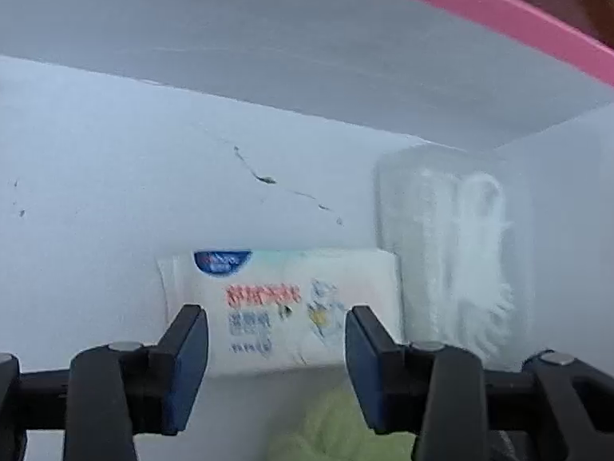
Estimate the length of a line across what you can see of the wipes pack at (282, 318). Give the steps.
Physical size: about 4.2 cm
Opposite edges: (277, 250), (286, 369)
Size in pixels = sqrt((286 - 277)^2 + (369 - 250)^2) = 119 px
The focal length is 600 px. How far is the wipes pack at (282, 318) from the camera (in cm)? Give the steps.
Distance = focal length * physical size / size in pixels = 600 * 4.2 / 119 = 21.2 cm
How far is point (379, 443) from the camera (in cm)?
16.8
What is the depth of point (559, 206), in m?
0.233
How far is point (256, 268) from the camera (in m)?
0.202
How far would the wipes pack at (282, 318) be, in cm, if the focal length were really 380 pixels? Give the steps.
Distance = focal length * physical size / size in pixels = 380 * 4.2 / 119 = 13.4 cm
